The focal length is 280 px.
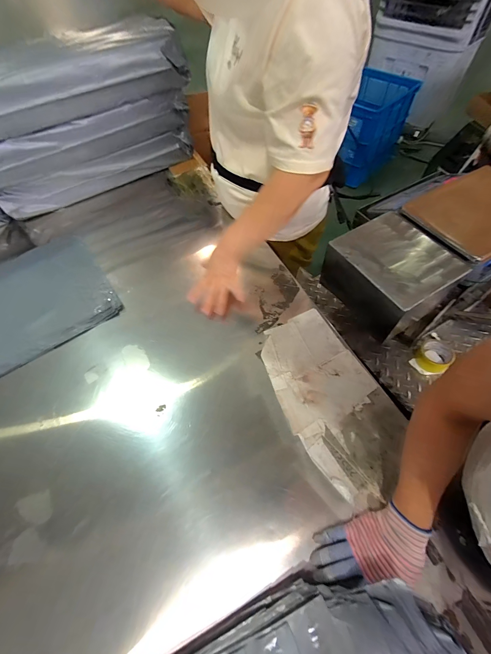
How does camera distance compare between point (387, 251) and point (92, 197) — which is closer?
point (387, 251)

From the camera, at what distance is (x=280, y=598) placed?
1.281 feet

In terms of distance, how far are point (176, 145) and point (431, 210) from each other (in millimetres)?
804

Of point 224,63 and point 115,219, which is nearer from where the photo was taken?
point 224,63

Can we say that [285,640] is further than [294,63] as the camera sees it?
No

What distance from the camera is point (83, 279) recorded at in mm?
741

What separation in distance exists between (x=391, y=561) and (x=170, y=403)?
0.432 m

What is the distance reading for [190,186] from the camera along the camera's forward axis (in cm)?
94.3

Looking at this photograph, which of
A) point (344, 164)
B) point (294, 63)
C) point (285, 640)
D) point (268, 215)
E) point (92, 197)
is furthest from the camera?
point (344, 164)

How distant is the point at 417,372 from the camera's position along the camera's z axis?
887 millimetres

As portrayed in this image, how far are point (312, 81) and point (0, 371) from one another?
0.815m

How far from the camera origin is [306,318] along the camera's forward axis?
0.657 metres

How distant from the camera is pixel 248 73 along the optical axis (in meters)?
0.491

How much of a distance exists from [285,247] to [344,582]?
71.0cm

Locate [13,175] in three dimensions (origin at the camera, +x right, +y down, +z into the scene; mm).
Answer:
(-654, -427, 801)

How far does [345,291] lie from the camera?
2.398 feet

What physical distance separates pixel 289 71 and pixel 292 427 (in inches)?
23.30

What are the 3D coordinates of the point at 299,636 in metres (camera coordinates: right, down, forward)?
(0.069, 0.397, 0.364)

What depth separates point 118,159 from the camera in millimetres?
922

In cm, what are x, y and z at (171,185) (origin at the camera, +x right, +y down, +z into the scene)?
(-24.8, -47.8, 95.8)

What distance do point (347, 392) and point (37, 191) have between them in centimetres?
103.3

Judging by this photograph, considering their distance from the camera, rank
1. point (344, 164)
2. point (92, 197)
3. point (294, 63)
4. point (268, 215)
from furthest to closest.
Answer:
point (344, 164)
point (92, 197)
point (268, 215)
point (294, 63)

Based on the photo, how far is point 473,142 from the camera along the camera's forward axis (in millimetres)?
1596
